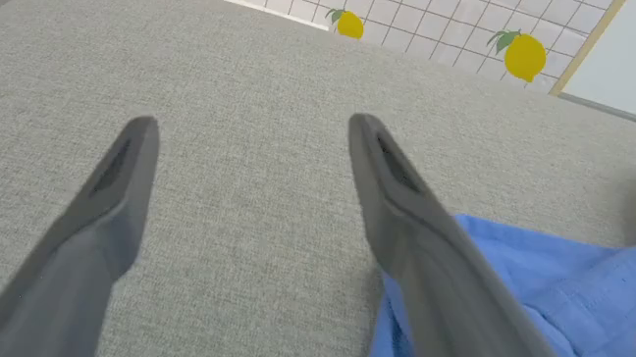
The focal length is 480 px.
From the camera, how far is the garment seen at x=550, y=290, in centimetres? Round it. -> 26 cm.
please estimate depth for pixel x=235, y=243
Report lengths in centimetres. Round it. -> 24 cm.
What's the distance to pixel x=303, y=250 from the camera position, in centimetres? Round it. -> 25 cm.
